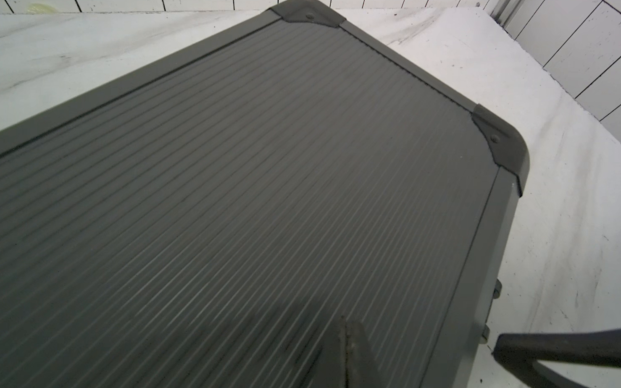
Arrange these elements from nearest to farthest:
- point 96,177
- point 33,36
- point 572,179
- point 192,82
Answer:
point 96,177, point 192,82, point 33,36, point 572,179

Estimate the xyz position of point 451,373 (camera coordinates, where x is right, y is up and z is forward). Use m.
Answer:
(0.054, -0.063, 0.107)

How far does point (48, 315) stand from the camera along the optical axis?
97mm

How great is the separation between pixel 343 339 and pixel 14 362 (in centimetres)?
9.3

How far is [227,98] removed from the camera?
159mm

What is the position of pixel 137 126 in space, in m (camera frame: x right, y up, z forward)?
(-0.081, 0.031, 0.139)

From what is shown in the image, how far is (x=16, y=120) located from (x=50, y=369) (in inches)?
8.56

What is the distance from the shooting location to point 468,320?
11.8cm

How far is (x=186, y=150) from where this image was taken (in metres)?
0.135

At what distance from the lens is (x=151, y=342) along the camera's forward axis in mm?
97

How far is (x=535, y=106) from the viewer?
35.4 cm

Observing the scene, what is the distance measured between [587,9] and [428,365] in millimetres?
617

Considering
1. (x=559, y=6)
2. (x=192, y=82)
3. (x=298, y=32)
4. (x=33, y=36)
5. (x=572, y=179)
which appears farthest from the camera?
(x=559, y=6)

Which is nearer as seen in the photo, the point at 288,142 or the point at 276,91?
the point at 288,142

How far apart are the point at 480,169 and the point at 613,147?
0.362 metres

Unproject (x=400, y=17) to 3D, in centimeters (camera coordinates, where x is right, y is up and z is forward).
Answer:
(13.8, 25.4, 40.4)

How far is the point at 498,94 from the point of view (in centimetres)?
35.1

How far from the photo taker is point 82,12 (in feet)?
0.952

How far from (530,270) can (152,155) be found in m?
0.293

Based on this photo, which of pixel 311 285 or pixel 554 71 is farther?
pixel 554 71

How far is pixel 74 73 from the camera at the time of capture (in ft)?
0.829

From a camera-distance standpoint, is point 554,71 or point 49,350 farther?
point 554,71

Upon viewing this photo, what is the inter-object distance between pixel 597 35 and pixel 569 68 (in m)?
0.057
